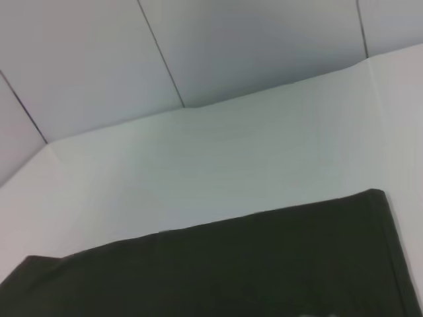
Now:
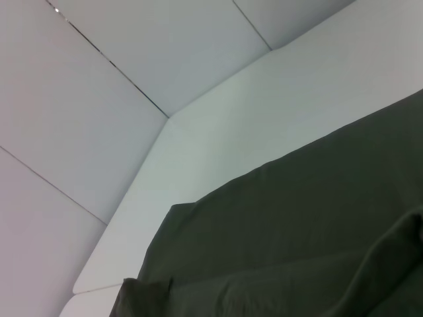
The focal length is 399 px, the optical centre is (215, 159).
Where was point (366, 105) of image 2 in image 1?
[285, 196]
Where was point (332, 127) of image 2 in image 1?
[246, 210]
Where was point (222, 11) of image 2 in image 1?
[145, 51]
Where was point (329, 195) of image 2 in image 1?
[237, 292]
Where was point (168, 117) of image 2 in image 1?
[46, 142]
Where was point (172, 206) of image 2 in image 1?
[29, 256]
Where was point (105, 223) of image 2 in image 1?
out of view
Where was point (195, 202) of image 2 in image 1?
[60, 258]
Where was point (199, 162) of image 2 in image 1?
[75, 208]
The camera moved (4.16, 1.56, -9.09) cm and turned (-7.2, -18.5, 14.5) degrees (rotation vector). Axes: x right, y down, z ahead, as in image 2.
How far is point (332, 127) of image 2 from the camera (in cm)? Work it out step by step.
Match in image 1: (246, 210)
Lens distortion: small
Corrected for the turn = (246, 210) rotated by (7.2, 18.5, -14.5) degrees = (389, 135)
Shift in x = 389 - 332 = 57 px
Pixels from centre = 389 - 215 = 174 px
Depth = (focal length · move right - pixels from centre · move ahead) / shift = (399 · 4.16 - 174 · (-9.09)) / 57 = (1659.84 - (-1581.66)) / 57 = 3241.5 / 57 = 56.9 cm
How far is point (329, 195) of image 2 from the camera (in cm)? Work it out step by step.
Match in image 1: (237, 292)
Lens distortion: small
Corrected for the turn = (237, 292) rotated by (7.2, 18.5, -14.5) degrees = (398, 220)
Shift in x = 398 - 329 = 69 px
Pixels from centre = 398 - 215 = 183 px
Depth = (focal length · move right - pixels from centre · move ahead) / shift = (399 · 4.16 - 183 · (-9.09)) / 69 = (1659.84 - (-1663.47)) / 69 = 3323.31 / 69 = 48.2 cm
